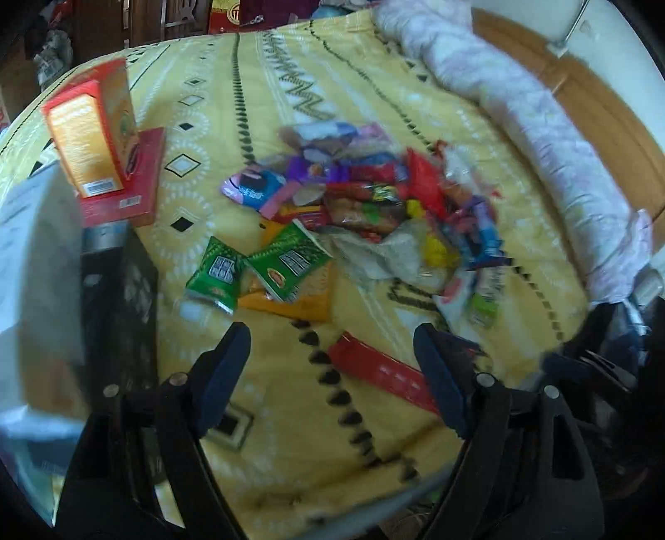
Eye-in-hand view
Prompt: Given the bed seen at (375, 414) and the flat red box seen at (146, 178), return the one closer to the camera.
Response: The bed

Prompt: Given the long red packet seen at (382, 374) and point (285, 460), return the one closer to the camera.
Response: Point (285, 460)

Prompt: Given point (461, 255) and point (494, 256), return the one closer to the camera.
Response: Point (494, 256)

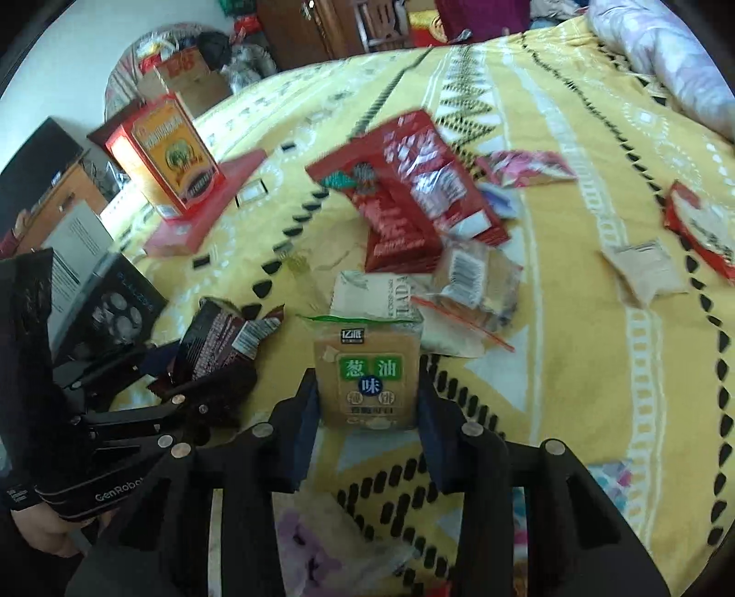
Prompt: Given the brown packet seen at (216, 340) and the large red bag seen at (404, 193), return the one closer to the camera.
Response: The brown packet

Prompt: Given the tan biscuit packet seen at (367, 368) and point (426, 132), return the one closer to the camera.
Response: The tan biscuit packet seen at (367, 368)

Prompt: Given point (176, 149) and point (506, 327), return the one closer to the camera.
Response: Point (506, 327)

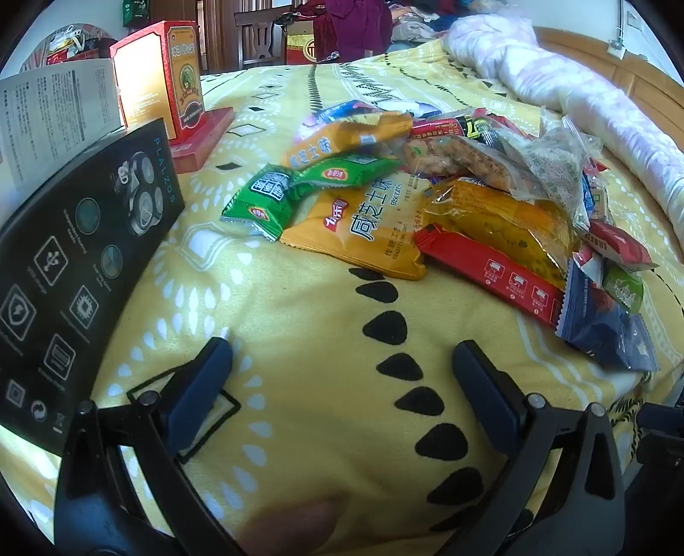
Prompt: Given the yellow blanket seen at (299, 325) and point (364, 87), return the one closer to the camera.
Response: The yellow blanket seen at (299, 325)

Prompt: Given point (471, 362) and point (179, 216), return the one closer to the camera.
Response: Point (471, 362)

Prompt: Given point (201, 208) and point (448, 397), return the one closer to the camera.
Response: Point (448, 397)

